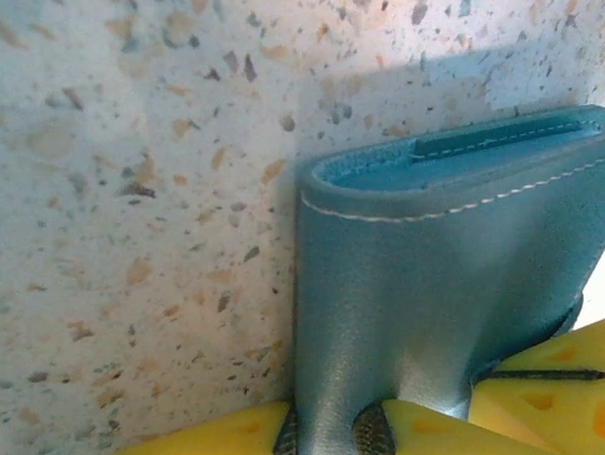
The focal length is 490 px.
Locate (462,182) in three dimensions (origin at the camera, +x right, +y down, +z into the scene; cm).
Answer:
(2.1, -0.6, 6.4)

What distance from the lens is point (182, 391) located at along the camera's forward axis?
7.4 cm

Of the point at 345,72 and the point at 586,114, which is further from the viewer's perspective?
the point at 586,114

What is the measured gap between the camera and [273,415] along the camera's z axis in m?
0.079

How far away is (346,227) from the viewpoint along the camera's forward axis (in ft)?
0.202

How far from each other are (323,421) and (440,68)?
0.061 metres

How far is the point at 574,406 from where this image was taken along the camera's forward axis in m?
0.076

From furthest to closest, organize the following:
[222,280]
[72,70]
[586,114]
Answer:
[586,114], [222,280], [72,70]

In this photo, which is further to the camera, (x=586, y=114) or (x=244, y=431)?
(x=586, y=114)

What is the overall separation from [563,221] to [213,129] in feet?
0.200

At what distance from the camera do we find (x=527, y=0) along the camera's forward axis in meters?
0.082

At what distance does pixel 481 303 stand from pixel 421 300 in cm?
1.6

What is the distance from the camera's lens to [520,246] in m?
0.078

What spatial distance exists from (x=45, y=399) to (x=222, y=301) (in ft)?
0.082

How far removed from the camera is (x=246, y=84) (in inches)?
2.33

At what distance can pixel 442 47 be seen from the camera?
0.075 metres

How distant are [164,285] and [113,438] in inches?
0.99

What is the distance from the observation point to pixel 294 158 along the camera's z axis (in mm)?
68

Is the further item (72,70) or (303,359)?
(303,359)

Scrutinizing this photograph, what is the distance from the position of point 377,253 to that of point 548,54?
60mm

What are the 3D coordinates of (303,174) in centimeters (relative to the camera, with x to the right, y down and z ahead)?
(0.0, -0.7, 6.7)

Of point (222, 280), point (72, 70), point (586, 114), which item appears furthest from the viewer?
point (586, 114)

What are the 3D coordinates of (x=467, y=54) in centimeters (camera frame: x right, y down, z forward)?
(2.7, -2.8, 7.9)
